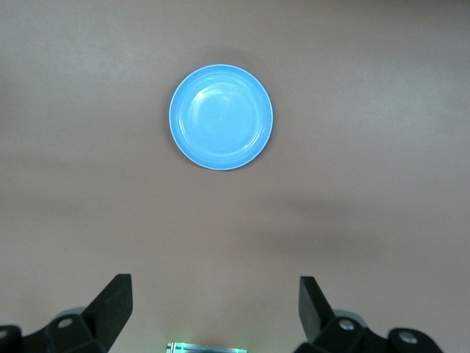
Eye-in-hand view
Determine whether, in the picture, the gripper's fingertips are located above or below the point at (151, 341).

The gripper's fingertips appear above the point at (151, 341) in the picture.

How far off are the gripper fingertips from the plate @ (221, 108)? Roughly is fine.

The plate @ (221, 108) is located 44cm from the end effector's fingertips.

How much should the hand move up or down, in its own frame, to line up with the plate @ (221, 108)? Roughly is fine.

The up/down move of the end effector in its own frame that lines it up with the plate @ (221, 108) is 15cm up.

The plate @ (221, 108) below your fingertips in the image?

No.

